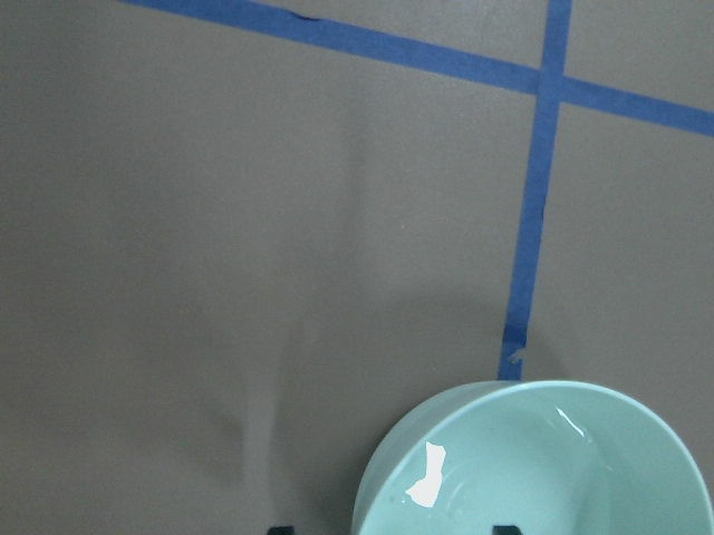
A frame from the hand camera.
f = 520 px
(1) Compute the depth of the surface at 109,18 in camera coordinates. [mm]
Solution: Close to 167 millimeters.
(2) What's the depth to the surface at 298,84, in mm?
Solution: About 178 millimeters from the camera.
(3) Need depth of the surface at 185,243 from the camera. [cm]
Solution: I'd say 17.3 centimeters.
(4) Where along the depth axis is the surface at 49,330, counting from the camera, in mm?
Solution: Looks like 167 millimeters.
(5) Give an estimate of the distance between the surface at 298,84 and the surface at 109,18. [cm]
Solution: It comes to 6.3 centimeters.
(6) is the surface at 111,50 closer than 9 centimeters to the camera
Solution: no
